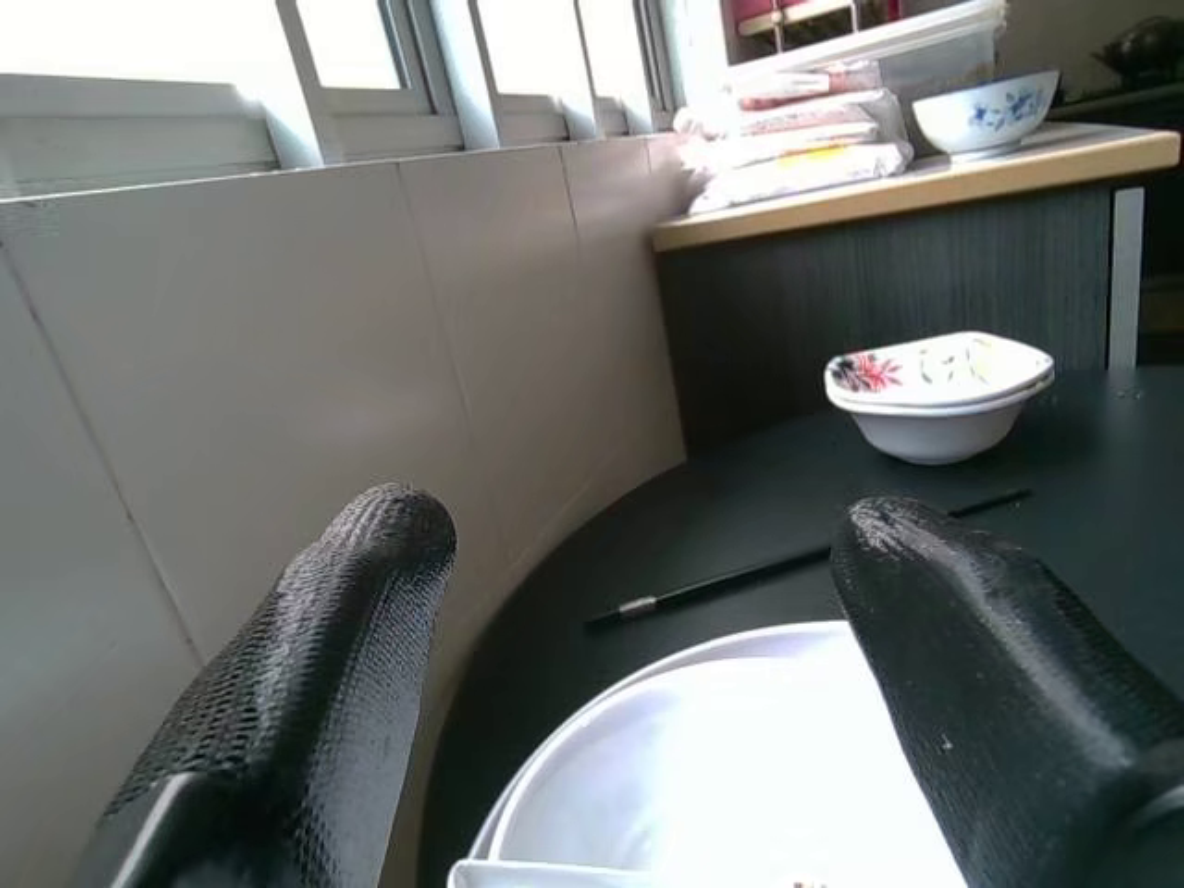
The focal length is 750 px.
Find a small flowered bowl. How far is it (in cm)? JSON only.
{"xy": [981, 121], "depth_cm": 64.7}
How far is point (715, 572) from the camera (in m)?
0.429
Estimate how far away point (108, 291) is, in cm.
24.7
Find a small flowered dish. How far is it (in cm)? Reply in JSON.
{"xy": [959, 369], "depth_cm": 55.1}
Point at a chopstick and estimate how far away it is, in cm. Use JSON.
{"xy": [716, 583], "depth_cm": 41.0}
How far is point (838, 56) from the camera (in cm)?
83.1
